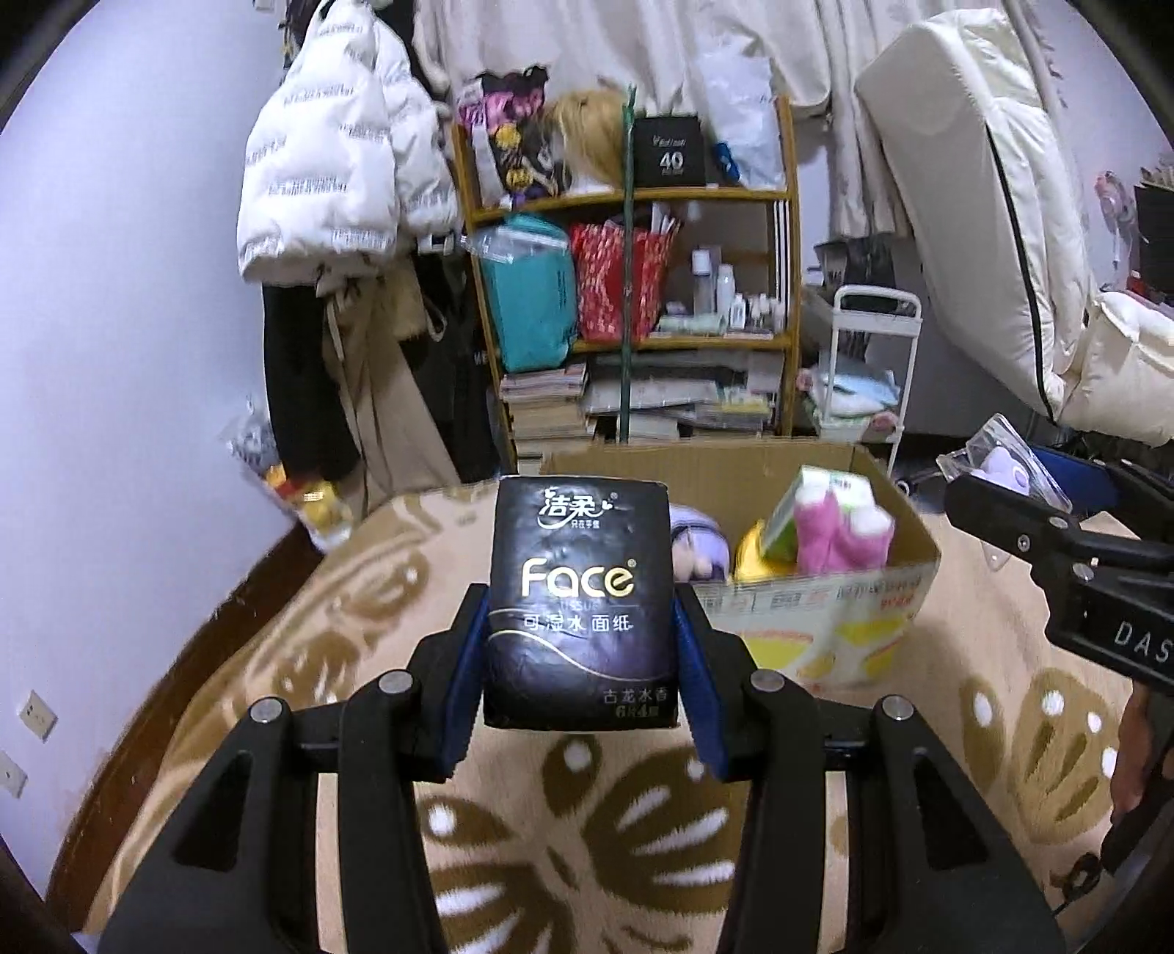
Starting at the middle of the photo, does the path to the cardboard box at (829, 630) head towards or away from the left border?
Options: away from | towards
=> away from
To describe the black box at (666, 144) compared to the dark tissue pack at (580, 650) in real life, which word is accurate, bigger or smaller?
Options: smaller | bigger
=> bigger
